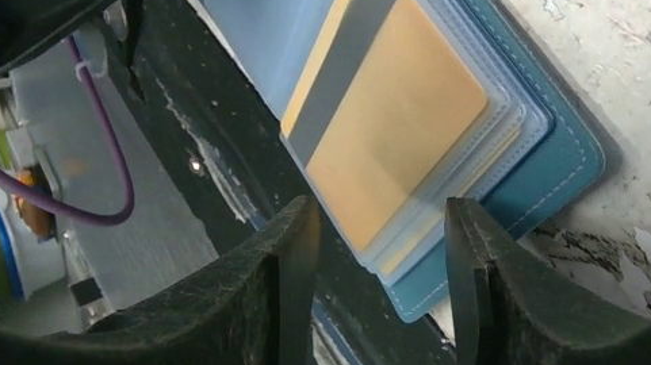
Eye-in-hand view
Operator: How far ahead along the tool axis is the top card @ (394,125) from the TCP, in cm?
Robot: 2.5 cm
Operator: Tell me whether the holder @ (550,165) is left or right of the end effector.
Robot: right
